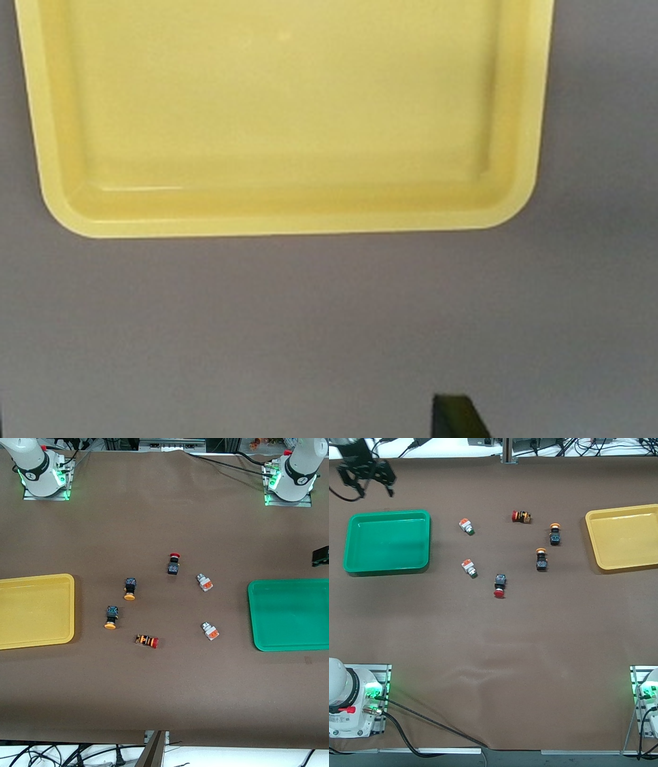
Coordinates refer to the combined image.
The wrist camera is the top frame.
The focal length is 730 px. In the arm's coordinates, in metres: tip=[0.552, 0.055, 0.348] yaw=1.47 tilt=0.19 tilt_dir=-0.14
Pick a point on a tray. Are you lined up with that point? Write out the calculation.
Tray: at (288, 214)
Where the gripper would land: (255, 81)
Offset right in the image ≈ 0.022 m
Offset up in the image ≈ -0.090 m
Image right, in the arm's axes = (cos(yaw), sin(yaw)) = (cos(1.47), sin(1.47)) = (0.101, 0.995)
Image up, in the arm's axes = (-sin(yaw), cos(yaw)) = (-0.995, 0.101)
Move = offset right × image right + offset up × image up = 0.022 × (0.101, 0.995) + (-0.090) × (-0.995, 0.101) = (0.092, 0.013) m
Target = tip + move = (0.552, 0.055) + (0.092, 0.013) = (0.644, 0.068) m
Distance to move = √(0.092² + 0.013²) = 0.093 m
Lined up (within 0.02 m)? 0.093 ≥ 0.02, so no
